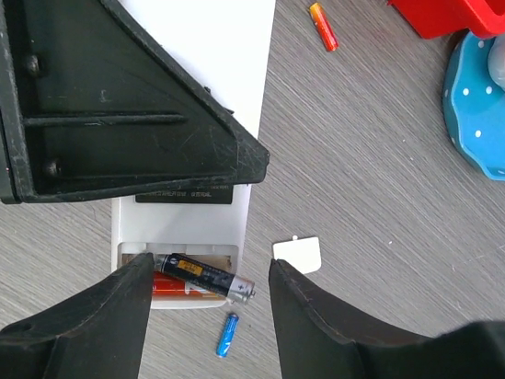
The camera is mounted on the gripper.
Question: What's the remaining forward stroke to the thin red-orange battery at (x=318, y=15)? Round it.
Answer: Approximately 26 cm.

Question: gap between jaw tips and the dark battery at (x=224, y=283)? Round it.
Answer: That's about 1 cm.

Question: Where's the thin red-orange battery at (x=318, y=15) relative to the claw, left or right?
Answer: It's right for the thin red-orange battery at (x=318, y=15).

